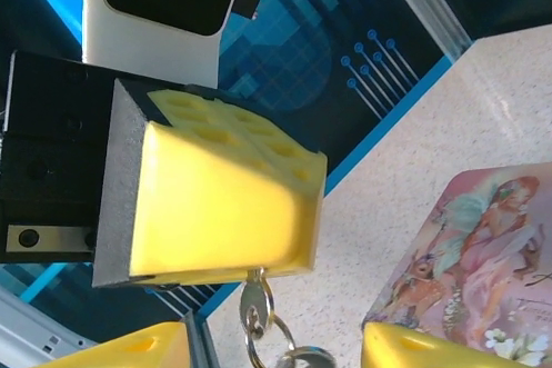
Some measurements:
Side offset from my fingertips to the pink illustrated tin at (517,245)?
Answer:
0.166 metres right.
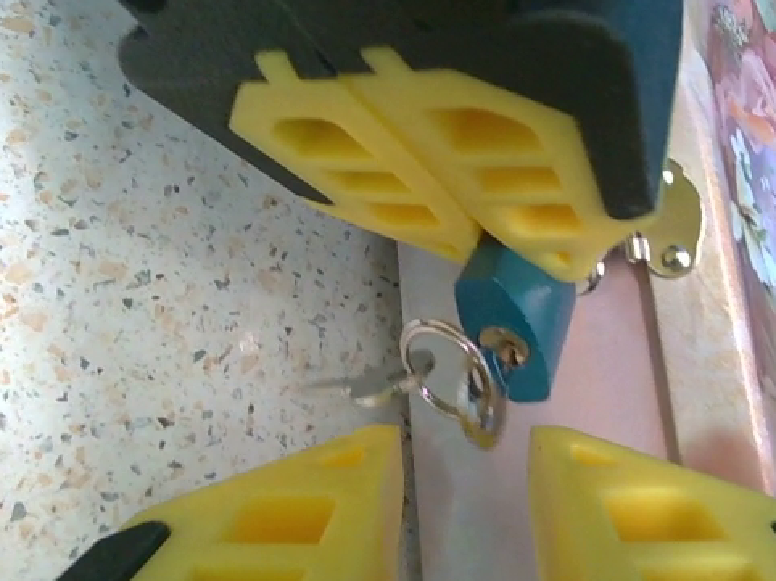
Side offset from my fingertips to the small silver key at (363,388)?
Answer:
0.026 metres left.
